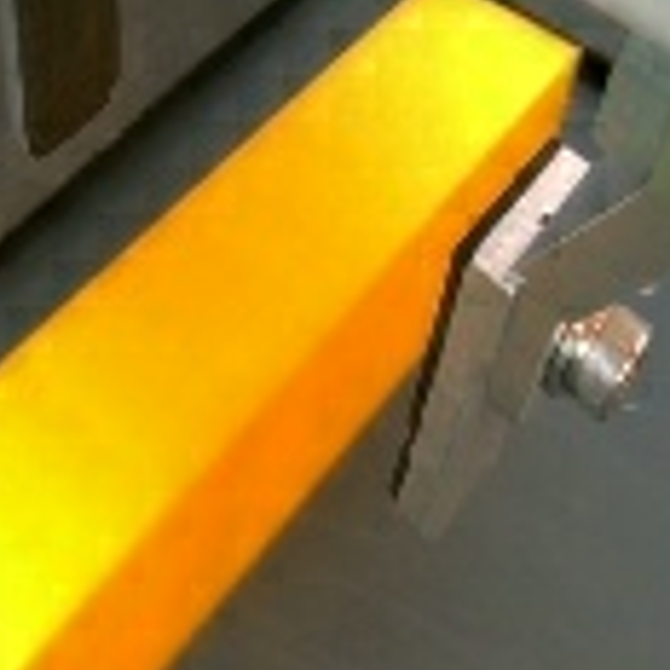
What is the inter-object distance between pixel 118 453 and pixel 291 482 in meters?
0.044

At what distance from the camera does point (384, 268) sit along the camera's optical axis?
0.173m

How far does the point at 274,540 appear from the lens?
0.181 meters

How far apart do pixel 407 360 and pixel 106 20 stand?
90 millimetres

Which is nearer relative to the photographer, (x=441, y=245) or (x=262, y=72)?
(x=441, y=245)

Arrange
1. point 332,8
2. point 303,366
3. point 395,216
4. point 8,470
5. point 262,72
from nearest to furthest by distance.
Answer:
point 8,470
point 303,366
point 395,216
point 262,72
point 332,8

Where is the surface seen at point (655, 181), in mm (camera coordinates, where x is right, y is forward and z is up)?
(33, 103, 12)

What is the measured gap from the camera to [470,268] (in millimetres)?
118

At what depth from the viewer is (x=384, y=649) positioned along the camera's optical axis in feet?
0.561

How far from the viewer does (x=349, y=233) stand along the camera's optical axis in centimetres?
17.6

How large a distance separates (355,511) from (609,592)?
5.0 cm

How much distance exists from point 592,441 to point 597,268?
100mm

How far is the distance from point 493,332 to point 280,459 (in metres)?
0.058

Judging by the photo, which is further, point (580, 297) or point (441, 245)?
point (441, 245)

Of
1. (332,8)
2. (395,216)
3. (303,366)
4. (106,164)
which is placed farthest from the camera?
(332,8)

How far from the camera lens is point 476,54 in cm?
21.1

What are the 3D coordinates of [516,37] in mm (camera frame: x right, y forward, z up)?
(39, 217, 49)

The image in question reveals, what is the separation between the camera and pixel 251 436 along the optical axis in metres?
0.152

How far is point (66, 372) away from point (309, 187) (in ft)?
0.189

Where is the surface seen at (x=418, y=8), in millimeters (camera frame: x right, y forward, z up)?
(18, 219, 56)

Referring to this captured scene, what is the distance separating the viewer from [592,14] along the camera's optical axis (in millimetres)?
274

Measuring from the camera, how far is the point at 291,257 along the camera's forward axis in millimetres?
171
